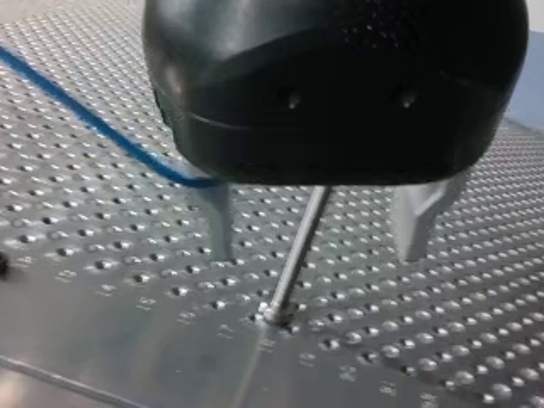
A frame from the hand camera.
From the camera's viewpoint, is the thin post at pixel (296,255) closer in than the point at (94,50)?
yes
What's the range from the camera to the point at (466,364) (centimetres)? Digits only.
26.8
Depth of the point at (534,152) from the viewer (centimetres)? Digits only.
68.2
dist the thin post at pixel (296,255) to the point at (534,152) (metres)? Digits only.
0.561
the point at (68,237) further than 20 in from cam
no
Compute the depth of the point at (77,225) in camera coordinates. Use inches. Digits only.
10.9
